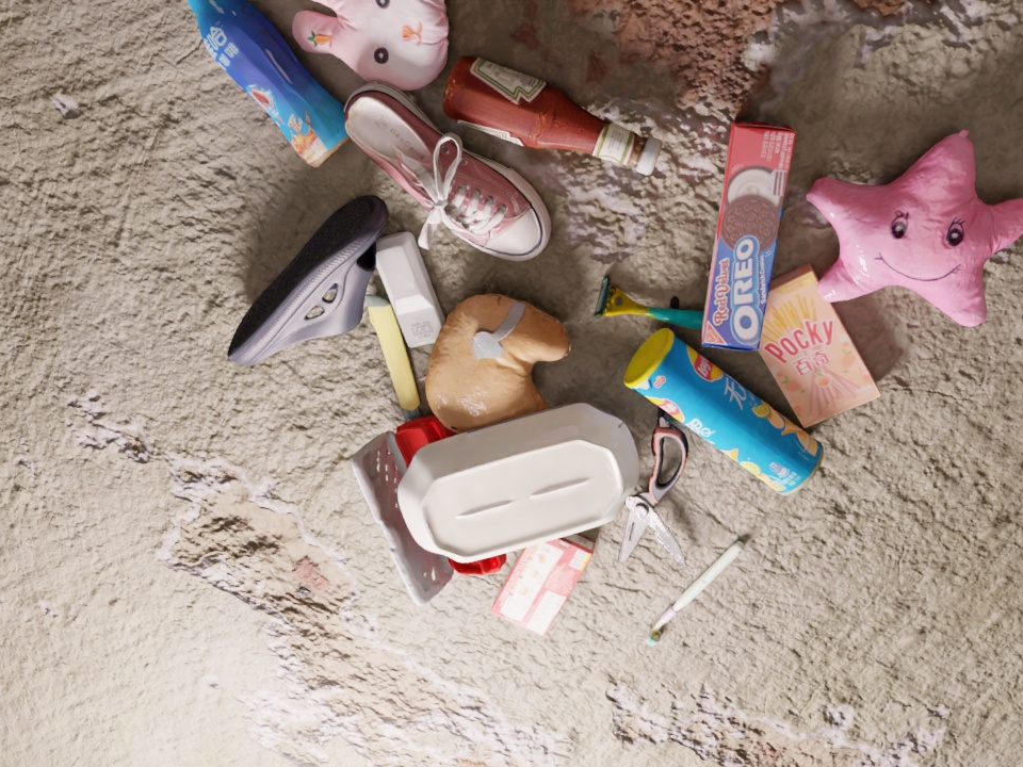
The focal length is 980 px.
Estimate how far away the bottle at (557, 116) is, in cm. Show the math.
Edge pixels: (447, 83), (657, 157)
True span parallel to the image plane: about 20.7 cm
Apparent span = sqrt((657 - 447)^2 + (157 - 83)^2) = 223 px
Distance from the camera = focal length * true span / apparent span = 980 * 20.7 / 223 = 91.0 cm
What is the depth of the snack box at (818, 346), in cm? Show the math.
Edge pixels: (774, 280), (846, 411)
True span parallel to the image plane: about 15.1 cm
Apparent span = sqrt((846 - 774)^2 + (411 - 280)^2) = 149 px
Distance from the camera = focal length * true span / apparent span = 980 * 15.1 / 149 = 99.3 cm
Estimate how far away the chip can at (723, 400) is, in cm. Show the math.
Edge pixels: (636, 349), (808, 478)
True span parallel to the image plane: about 22.1 cm
Apparent span = sqrt((808 - 636)^2 + (478 - 349)^2) = 215 px
Distance from the camera = focal length * true span / apparent span = 980 * 22.1 / 215 = 100.7 cm
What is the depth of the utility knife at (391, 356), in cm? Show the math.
Edge pixels: (373, 294), (417, 417)
True span parallel to the image plane: about 14.6 cm
Apparent span = sqrt((417 - 373)^2 + (417 - 294)^2) = 131 px
Distance from the camera = focal length * true span / apparent span = 980 * 14.6 / 131 = 109.2 cm
